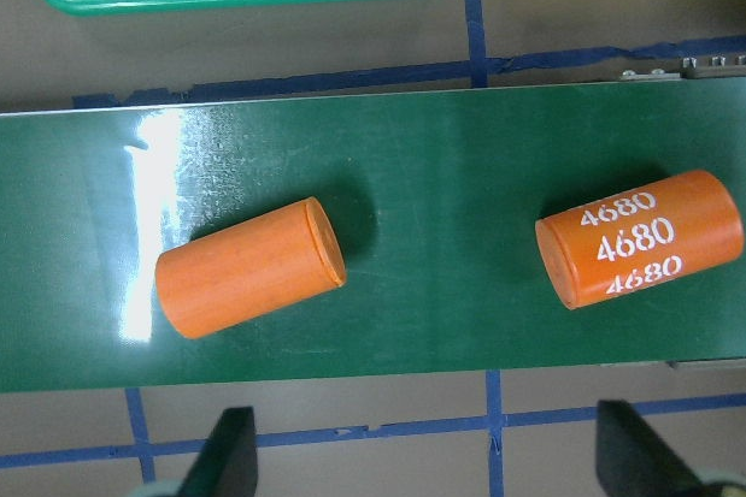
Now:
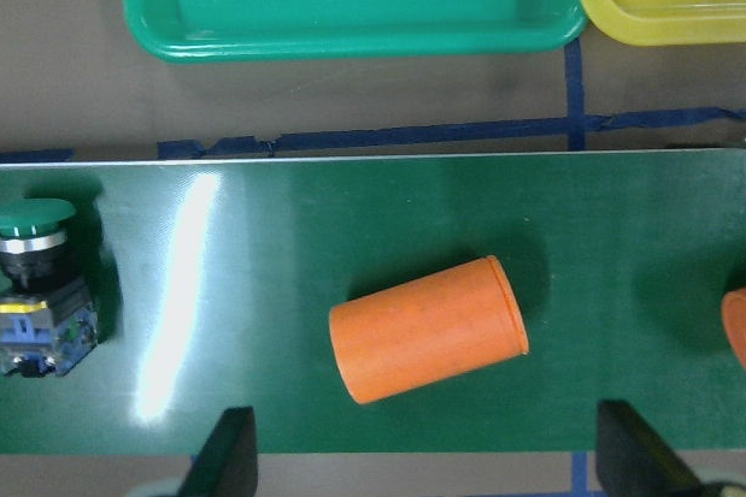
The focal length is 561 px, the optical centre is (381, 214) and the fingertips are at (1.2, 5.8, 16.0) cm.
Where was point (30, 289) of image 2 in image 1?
out of view
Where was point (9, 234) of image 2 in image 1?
out of view
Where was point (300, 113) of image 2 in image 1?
[210, 63]
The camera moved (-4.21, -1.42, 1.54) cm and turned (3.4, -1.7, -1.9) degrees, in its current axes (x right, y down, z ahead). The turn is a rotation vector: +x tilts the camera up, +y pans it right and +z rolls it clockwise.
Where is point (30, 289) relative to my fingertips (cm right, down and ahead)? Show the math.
Same point in image 1: out of view, so can't triangulate
Depth ≈ 24.7 cm
Right of the camera = (x − centre x) × depth / focal length = (30 − 381) × 24.7 / 561 = -15.5 cm
Down from the camera = (y − centre y) × depth / focal length = (289 − 214) × 24.7 / 561 = 3.3 cm
From the fingertips = (right, down, depth) − fingertips = (-15.5, 3.3, 24.7) − (1.2, 5.8, 16.0) = (-16.7, -2.5, 8.7) cm
Between the fingers? no
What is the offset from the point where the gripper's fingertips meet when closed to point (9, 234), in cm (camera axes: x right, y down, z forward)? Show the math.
Same point in image 1: out of view, so can't triangulate
Depth ≈ 24.7 cm
Right of the camera = (x − centre x) × depth / focal length = (9 − 381) × 24.7 / 561 = -16.4 cm
Down from the camera = (y − centre y) × depth / focal length = (234 − 214) × 24.7 / 561 = 0.9 cm
From the fingertips = (right, down, depth) − fingertips = (-16.4, 0.9, 24.7) − (1.2, 5.8, 16.0) = (-17.6, -4.9, 8.7) cm
Between the fingers? no
